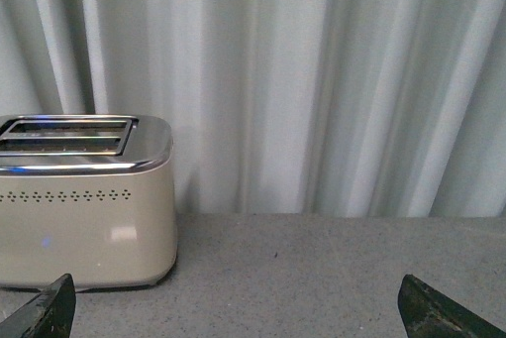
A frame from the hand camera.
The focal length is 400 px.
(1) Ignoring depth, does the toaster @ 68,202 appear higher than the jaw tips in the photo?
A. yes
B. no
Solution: A.
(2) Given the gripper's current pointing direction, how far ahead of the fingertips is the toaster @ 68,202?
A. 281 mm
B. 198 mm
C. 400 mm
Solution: A.
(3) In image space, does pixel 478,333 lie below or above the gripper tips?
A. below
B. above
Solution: A.
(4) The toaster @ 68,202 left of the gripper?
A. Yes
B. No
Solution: A.
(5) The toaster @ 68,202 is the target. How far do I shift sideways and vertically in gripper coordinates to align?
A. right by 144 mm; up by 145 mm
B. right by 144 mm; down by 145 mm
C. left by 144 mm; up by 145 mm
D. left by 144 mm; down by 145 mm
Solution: D.
